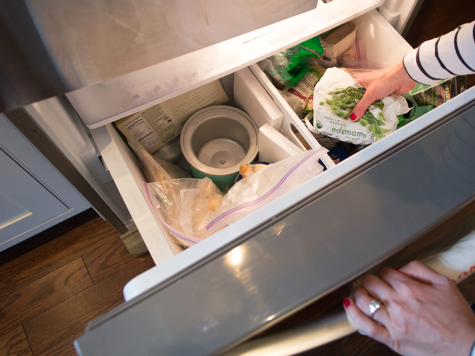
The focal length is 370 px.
1. What's the camera depth reading for the green frozen vegetable bag at pixel (296,60)?
Options: 31.6 in | 49.9 in
31.6 in
2. Is the camera closer to the teal ice cream bowl at pixel (219,144) than to the spot at pixel (299,286)?
Options: No | Yes
No
3. From where the camera sits, does the spot at pixel (82,44) lie nearer than the bag of frozen edamame at pixel (343,104)?
Options: No | Yes
Yes
4. Looking at this photo, what's the depth of the spot at pixel (299,100)?
Options: 154.0 in | 32.8 in | 71.0 in
32.8 in
5. Can you measure the green frozen vegetable bag at pixel (296,60) to the teal ice cream bowl at pixel (219,144)?
Options: 18.2 in | 12.2 in | 8.1 in | 27.3 in
12.2 in
